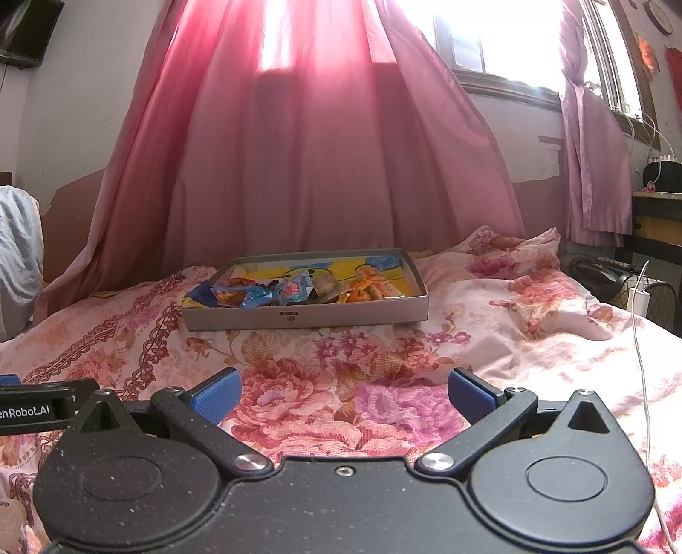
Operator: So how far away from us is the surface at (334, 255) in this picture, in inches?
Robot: I'd estimate 26 inches.
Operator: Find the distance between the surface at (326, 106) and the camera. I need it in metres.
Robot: I'd say 0.67 metres.
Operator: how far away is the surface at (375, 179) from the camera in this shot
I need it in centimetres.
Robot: Maybe 72 centimetres.
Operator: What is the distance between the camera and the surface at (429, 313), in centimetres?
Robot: About 45 centimetres.
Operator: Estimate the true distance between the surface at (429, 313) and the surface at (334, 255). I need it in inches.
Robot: Around 11 inches, point to point.
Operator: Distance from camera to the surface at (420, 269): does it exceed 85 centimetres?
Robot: No
